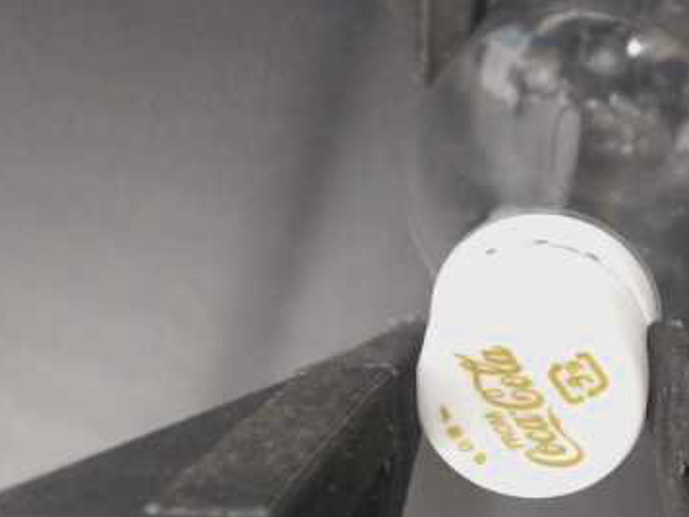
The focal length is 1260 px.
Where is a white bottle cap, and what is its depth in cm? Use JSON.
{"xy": [537, 374], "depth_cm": 15.7}
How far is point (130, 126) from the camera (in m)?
0.370
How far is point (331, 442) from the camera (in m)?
0.112
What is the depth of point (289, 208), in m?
0.374
